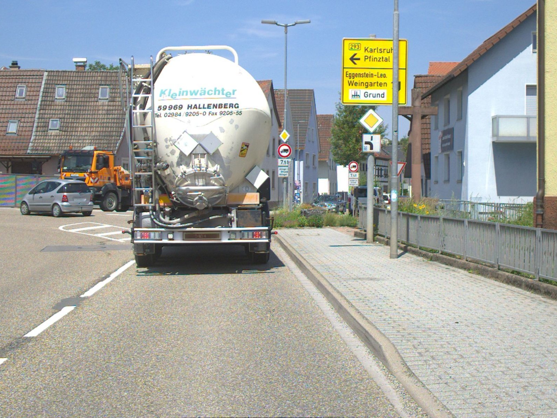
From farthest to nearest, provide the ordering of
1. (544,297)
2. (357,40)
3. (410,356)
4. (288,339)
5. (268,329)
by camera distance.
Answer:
(357,40) → (544,297) → (268,329) → (288,339) → (410,356)

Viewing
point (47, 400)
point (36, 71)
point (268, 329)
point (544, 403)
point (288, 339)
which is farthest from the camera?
point (36, 71)

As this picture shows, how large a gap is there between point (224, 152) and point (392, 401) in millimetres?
11307

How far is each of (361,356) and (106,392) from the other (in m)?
2.67

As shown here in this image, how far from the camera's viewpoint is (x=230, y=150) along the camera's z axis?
19.7 metres

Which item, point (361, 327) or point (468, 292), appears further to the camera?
point (468, 292)

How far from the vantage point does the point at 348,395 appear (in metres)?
8.73

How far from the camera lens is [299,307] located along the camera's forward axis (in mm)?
14902

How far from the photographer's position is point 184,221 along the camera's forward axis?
19.9 metres

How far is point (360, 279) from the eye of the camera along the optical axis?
57.5ft

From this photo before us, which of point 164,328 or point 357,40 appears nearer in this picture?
point 164,328

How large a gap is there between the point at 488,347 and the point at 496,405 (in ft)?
7.49

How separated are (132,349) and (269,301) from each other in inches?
181

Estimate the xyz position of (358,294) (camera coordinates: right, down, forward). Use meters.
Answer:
(1.02, 1.09, 15.24)

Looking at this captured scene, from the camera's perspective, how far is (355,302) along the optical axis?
14356mm

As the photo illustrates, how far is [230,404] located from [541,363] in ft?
8.81

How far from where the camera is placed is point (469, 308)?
13.4 m

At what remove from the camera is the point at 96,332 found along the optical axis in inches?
492

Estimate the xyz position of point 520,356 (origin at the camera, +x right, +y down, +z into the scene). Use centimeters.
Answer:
(199, 120, 982)

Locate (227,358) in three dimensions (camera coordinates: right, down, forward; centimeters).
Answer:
(-45, 132, 1060)

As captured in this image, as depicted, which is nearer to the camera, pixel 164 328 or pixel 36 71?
pixel 164 328

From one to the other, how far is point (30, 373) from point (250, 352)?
2.12 m

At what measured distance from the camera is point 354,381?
9.38 meters
